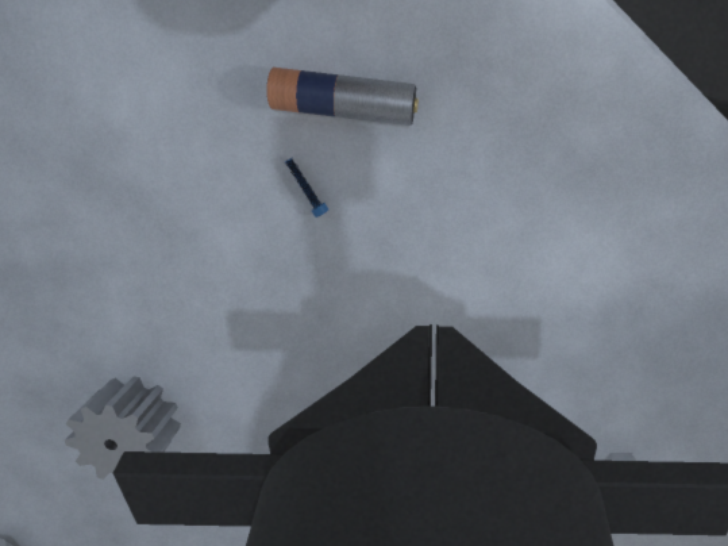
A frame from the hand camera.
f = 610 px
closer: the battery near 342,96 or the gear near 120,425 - The battery.
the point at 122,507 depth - 311 mm.
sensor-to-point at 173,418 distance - 287 mm.
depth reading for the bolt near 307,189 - 232 mm.
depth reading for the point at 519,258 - 233 mm.
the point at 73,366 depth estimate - 284 mm.
